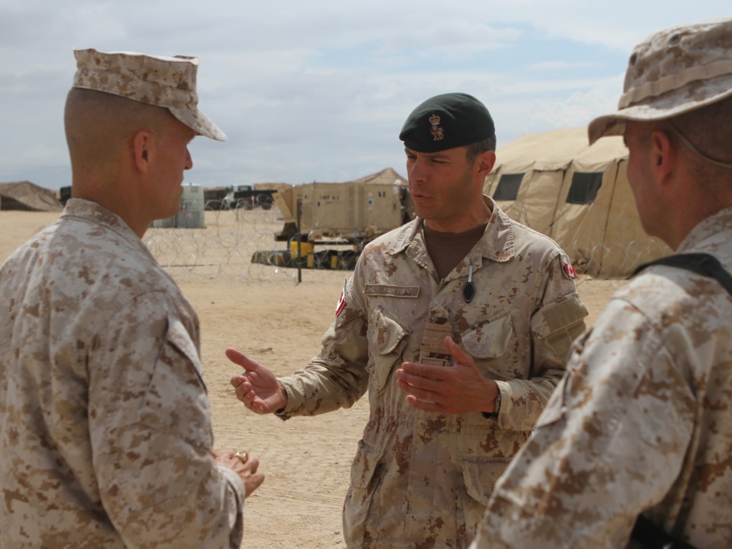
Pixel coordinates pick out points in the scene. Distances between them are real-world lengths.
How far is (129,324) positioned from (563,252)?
179cm

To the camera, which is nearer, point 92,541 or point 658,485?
point 658,485

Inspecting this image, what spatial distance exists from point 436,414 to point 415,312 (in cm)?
40

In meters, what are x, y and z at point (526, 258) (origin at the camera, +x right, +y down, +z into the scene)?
(0.60, -0.06, 3.04)

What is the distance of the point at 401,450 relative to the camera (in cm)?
294

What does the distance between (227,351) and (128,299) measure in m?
1.19

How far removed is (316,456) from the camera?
674 cm

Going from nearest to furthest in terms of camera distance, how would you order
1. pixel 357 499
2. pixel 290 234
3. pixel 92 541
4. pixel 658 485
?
1. pixel 658 485
2. pixel 92 541
3. pixel 357 499
4. pixel 290 234

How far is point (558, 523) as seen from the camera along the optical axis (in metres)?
1.54

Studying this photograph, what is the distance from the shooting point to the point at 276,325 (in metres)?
12.0

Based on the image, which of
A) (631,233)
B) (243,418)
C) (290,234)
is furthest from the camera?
(290,234)

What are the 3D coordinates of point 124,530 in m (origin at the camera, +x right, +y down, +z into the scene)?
(-0.56, 0.60, 1.91)

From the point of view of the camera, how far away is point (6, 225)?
31896 millimetres

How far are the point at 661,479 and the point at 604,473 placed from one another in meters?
0.11

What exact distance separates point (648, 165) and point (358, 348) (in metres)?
1.76

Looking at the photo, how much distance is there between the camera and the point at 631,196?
18091 millimetres

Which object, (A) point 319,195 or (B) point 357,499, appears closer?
(B) point 357,499

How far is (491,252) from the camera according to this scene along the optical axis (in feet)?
10.1

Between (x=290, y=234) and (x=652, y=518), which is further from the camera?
(x=290, y=234)

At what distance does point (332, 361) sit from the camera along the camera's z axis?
3.35 metres

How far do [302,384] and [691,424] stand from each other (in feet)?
6.20

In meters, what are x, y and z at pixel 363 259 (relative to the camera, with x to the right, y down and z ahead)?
(-0.01, -0.06, 3.38)

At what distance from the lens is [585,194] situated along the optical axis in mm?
19310
